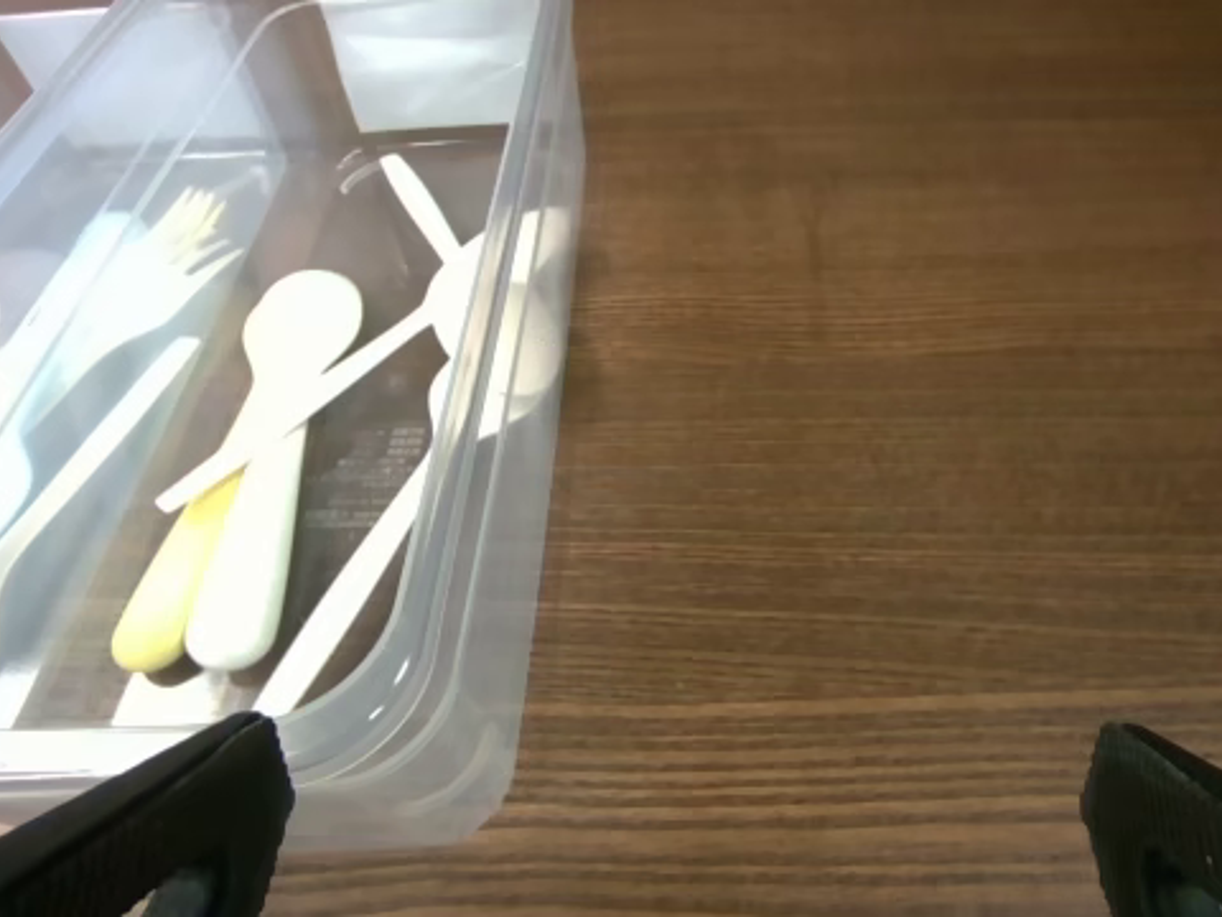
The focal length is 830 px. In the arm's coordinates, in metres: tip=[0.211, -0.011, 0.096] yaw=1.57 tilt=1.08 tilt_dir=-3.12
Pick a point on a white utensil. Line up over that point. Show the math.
White utensil: at (304, 317)
Where the gripper would land: (702, 912)
Offset right in the image ≈ -0.142 m
Offset up in the image ≈ 0.188 m
Image right, in the arm's axes = (cos(yaw), sin(yaw)) = (cos(1.57), sin(1.57)) = (0.001, 1.000)
Image up, in the arm's axes = (-sin(yaw), cos(yaw)) = (-1.000, 0.001)
Move = offset right * image right + offset up * image up = -0.142 * (0.001, 1.000) + 0.188 * (-1.000, 0.001) = (-0.188, -0.142) m
Goal = tip + move = (0.211, -0.011) + (-0.188, -0.142) = (0.023, -0.153) m
Distance to move = sqrt((-0.188)^2 + (-0.142)^2) = 0.236 m
Lined up to begin with (within 0.02 m)? 0.236 >= 0.02, so no
